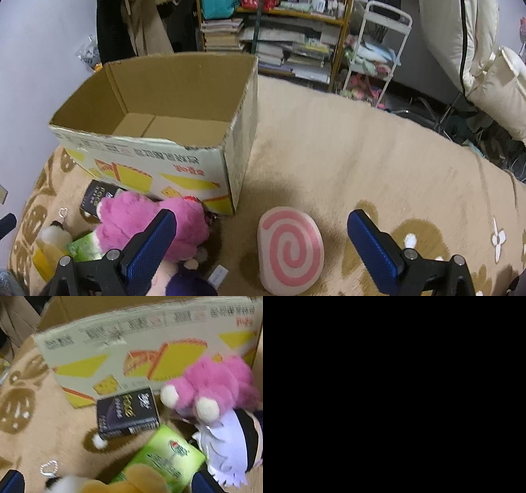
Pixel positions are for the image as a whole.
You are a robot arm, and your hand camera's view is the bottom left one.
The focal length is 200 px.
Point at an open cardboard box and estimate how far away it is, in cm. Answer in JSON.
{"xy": [143, 343], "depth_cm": 18.3}
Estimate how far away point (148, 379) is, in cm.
22.3
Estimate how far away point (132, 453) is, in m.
0.205
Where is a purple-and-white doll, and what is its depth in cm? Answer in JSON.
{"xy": [247, 446], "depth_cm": 14.0}
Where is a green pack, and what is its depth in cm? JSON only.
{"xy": [163, 462], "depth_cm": 16.1}
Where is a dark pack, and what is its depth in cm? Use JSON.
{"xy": [127, 414], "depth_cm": 20.5}
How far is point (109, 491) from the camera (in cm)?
11.8
